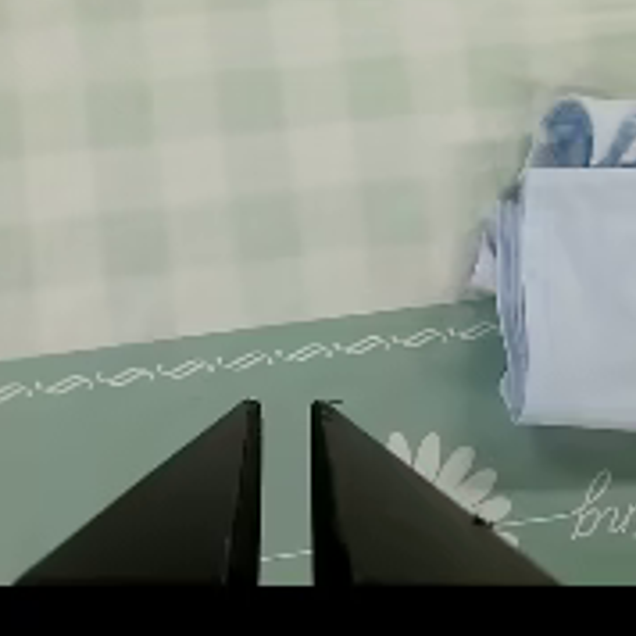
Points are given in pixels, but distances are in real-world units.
[request] What's the distance between pixel 448,316 and pixel 559,80?
[reply] Approximately 165 millimeters
[request] how far is it pixel 101,337 to pixel 534,394
[reply] Approximately 243 millimeters
[request] Can you estimate how far pixel 459,348 is from pixel 409,376?
[reply] Approximately 35 millimeters
[request] Let me know whether pixel 559,80 is farther from the camera than 370 millimeters. (yes/no)
[reply] Yes
[request] Range to pixel 409,376?
[reply] Approximately 510 millimeters
